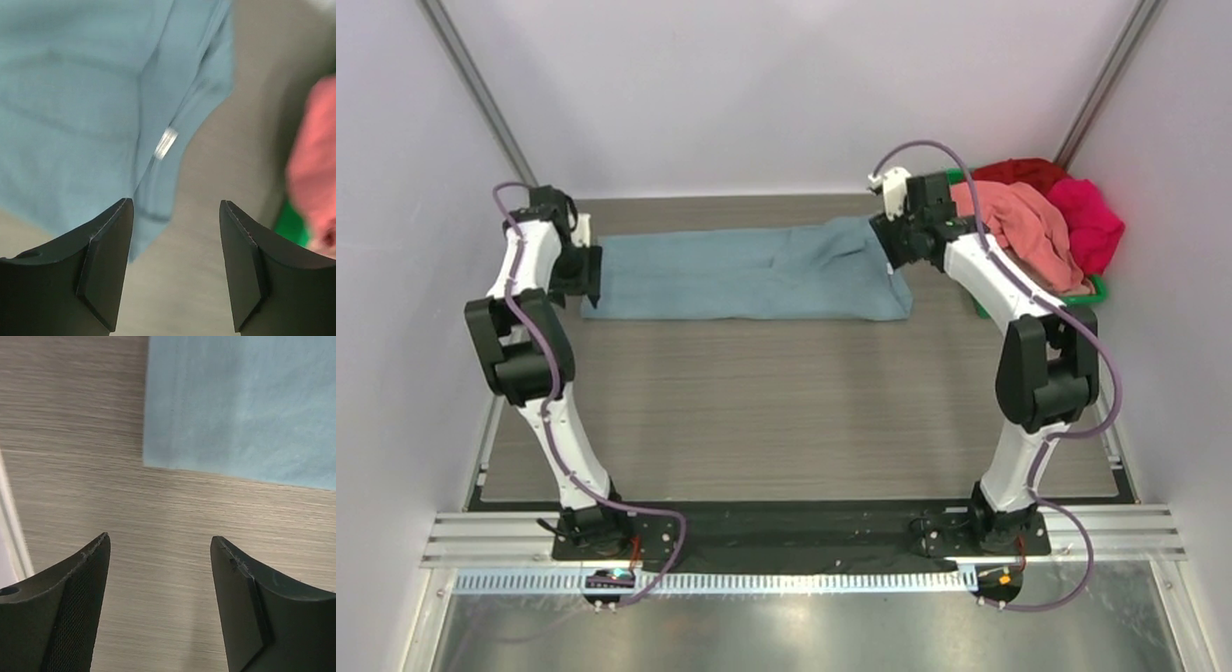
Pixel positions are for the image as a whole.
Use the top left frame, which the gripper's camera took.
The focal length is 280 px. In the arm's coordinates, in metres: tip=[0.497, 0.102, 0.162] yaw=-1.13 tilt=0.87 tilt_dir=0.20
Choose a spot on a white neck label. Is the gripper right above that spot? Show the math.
White neck label: at (164, 141)
Spot straight below the gripper: (139, 184)
Gap right in the image ≈ 0.026 m
Gap up in the image ≈ 0.043 m
Image right, in the arm's axes = (cos(yaw), sin(yaw)) = (cos(-1.13), sin(-1.13)) = (0.427, -0.904)
Image up, in the arm's axes = (-sin(yaw), cos(yaw)) = (0.904, 0.427)
Move = gap right × image right + gap up × image up = 0.026 × (0.427, -0.904) + 0.043 × (0.904, 0.427) = (0.050, -0.005) m
New position = tip + move = (0.497, 0.102) + (0.050, -0.005) = (0.547, 0.097) m
Distance to move = √(0.050² + (-0.005)²) = 0.050 m
Lined up (within 0.02 m)? 0.050 ≥ 0.02, so no
